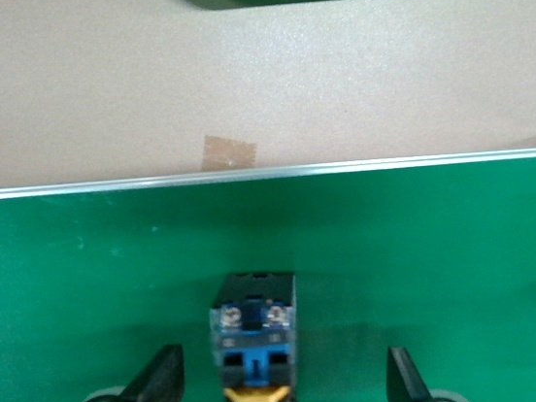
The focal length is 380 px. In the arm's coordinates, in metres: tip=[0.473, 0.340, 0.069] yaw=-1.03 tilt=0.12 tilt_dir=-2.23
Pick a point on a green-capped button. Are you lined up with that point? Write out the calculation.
Green-capped button: pixel (253, 361)
Going straight down, the gripper lands at: (288, 358)
Error right in the picture ≈ -0.011 m
Error up in the picture ≈ 0.016 m
Picture right, in the arm's axes = (cos(yaw), sin(yaw)) = (cos(-1.03), sin(-1.03)) = (0.515, -0.857)
Picture up, in the arm's axes = (-sin(yaw), cos(yaw)) = (0.857, 0.515)
Move = error right × picture right + error up × picture up = -0.011 × (0.515, -0.857) + 0.016 × (0.857, 0.515) = (0.008, 0.018) m
New position = tip + move = (0.473, 0.340) + (0.008, 0.018) = (0.481, 0.358) m
Length of the move = √(0.008² + 0.018²) = 0.01970 m
Lined up (within 0.02 m)? 0.01970 < 0.02, so yes
